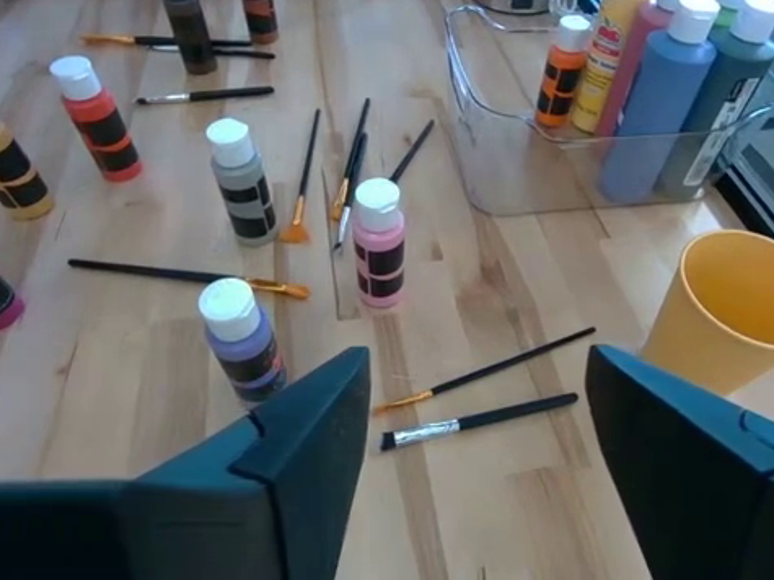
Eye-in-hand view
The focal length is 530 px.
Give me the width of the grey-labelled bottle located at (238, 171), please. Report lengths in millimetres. The grey-labelled bottle located at (238, 171): about 31 millimetres.
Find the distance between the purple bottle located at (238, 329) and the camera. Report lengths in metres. Roughly 0.268 metres.
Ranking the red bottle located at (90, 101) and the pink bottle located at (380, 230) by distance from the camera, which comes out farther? It's the red bottle.
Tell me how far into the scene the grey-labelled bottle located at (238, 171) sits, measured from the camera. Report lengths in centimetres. About 36.1 centimetres from the camera.
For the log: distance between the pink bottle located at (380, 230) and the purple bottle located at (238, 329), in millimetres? Straight line: 105 millimetres.
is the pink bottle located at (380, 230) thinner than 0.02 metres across no
